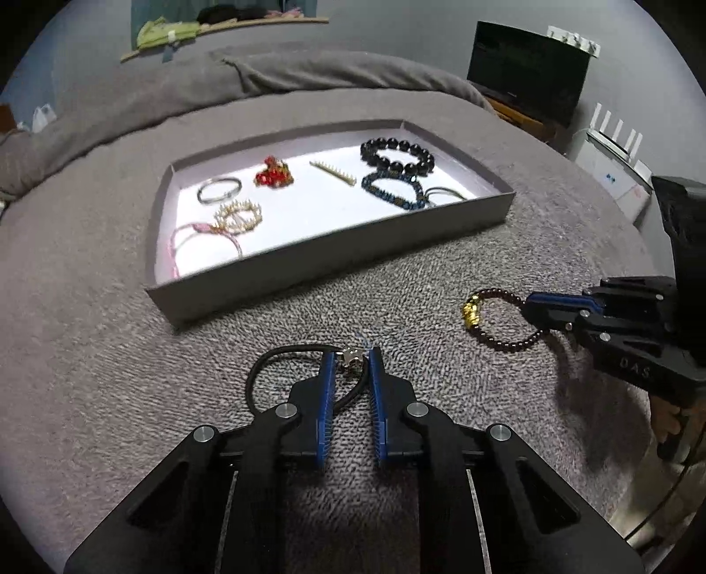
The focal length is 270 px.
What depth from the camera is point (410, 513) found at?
8.8cm

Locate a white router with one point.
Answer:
[613,159]

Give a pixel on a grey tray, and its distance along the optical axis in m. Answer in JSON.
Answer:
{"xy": [336, 261], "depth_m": 0.162}

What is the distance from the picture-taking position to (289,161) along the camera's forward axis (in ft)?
0.889

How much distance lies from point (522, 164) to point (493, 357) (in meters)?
0.359

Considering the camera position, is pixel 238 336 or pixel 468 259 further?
pixel 468 259

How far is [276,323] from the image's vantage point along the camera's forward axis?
0.148 meters

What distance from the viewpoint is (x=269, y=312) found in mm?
152

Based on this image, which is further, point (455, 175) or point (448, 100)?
point (448, 100)

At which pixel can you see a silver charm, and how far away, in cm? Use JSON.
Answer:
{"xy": [351, 356], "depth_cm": 13.0}

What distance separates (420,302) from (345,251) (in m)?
0.055

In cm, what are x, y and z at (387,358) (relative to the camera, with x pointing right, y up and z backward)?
(1.8, -3.5, -13.8)

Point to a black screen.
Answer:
(530, 71)

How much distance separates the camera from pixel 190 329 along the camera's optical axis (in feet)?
0.465

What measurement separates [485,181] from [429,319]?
0.177 m

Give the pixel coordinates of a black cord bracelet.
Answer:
[265,367]

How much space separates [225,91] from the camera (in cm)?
46.5

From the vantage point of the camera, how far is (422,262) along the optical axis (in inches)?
7.17

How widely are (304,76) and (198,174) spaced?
19.50 inches

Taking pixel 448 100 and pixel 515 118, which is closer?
pixel 448 100

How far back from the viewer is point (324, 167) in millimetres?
261

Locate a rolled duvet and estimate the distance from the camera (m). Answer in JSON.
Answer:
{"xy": [265, 75], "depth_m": 0.476}

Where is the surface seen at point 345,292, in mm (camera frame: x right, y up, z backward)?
(-5, -1, -162)
